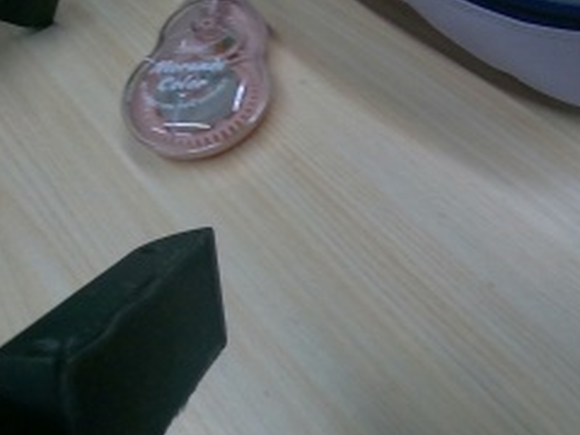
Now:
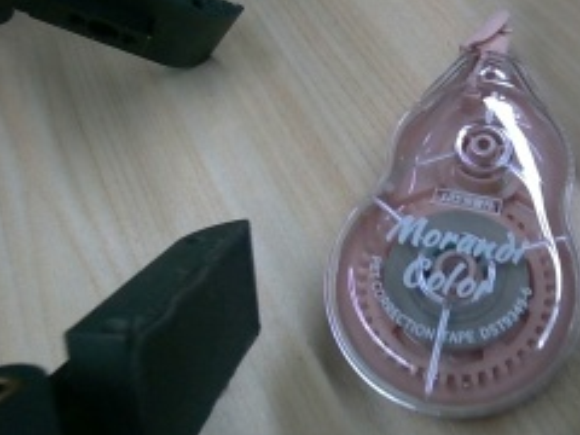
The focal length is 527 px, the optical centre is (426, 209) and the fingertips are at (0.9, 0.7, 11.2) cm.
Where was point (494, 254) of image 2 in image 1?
[210, 68]
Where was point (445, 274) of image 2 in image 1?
[181, 81]
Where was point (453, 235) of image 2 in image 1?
[186, 63]
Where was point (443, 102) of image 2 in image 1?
[186, 9]
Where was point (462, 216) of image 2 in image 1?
[195, 57]
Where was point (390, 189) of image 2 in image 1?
[155, 54]
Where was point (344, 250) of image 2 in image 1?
[127, 84]
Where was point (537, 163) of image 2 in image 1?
[242, 30]
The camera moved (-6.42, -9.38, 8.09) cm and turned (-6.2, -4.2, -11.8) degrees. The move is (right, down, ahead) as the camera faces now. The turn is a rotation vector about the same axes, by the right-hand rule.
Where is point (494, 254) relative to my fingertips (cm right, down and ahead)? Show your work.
Same point in image 1: (210, 68)
Lens distortion: small
Without the rotation = (210, 68) rotated by (6.2, 4.2, 11.8) degrees = (285, -29)
Parallax in y = -29 − 254 = -283 px
Pixels from centre = -29 − 209 = -238 px
Depth = (focal length × move down − pixels from centre × move ahead) / parallax = (527 × (-9.38) − (-238) × 8.09) / (-283) = (-4943.26 − (-1925.42)) / (-283) = -3017.84 / (-283) = 10.7 cm
Right of the camera = (x − centre x) × depth / focal length = (494 − 426) × 10.7 / 527 = 1.4 cm
Down from the camera = (y − centre y) × depth / focal length = (254 − 209) × 10.7 / 527 = 0.9 cm
Offset = (right, down, depth) − fingertips = (1.4, 0.9, 10.7) − (0.9, 0.7, 11.2) = (0.5, 0.2, -0.5) cm
Would closing now pinch that exact spot? yes
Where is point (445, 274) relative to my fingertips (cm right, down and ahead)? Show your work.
Same point in image 1: (181, 81)
Lens distortion: small
Without the rotation = (181, 81) rotated by (6.2, 4.2, 11.8) degrees = (255, -21)
Parallax in y = -21 − 274 = -295 px
Pixels from centre = -21 − 209 = -230 px
Depth = (focal length × move down − pixels from centre × move ahead) / parallax = (527 × (-9.38) − (-230) × 8.09) / (-295) = (-4943.26 − (-1860.7)) / (-295) = -3082.56 / (-295) = 10.4 cm
Right of the camera = (x − centre x) × depth / focal length = (445 − 426) × 10.4 / 527 = 0.4 cm
Down from the camera = (y − centre y) × depth / focal length = (274 − 209) × 10.4 / 527 = 1.3 cm
Offset = (right, down, depth) − fingertips = (0.4, 1.3, 10.4) − (0.9, 0.7, 11.2) = (-0.5, 0.6, -0.8) cm
Would closing now pinch that exact spot? yes
